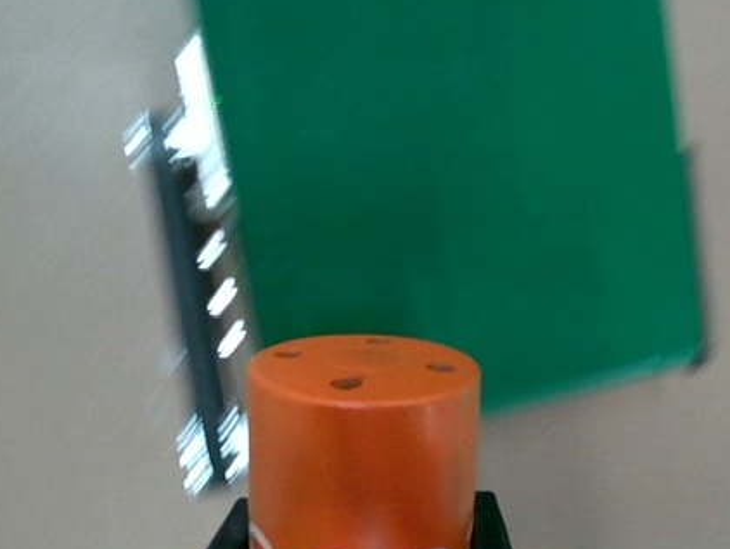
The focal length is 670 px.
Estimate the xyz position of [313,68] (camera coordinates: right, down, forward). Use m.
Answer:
(-0.015, -0.061, 0.200)

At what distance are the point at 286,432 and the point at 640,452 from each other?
0.249 meters

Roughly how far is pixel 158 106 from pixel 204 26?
77 mm

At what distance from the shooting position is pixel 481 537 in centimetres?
13.4

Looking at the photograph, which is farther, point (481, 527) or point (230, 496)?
point (230, 496)

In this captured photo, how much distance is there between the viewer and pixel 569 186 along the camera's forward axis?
0.214 metres

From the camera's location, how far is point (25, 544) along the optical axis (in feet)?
0.896

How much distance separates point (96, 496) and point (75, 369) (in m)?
0.052

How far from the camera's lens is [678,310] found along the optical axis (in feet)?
0.734

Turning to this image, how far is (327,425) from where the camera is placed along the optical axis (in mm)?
108

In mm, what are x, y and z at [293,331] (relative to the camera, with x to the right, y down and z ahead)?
(-22, 18, 208)

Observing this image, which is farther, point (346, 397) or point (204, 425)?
point (204, 425)

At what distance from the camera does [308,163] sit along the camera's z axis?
203mm

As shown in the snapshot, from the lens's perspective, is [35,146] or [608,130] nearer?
[608,130]

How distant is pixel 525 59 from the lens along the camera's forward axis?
20.7 centimetres

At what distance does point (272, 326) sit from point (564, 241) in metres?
0.098

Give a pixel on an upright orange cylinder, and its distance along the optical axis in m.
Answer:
(362, 518), 0.110 m

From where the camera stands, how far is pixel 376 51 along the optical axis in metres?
0.201
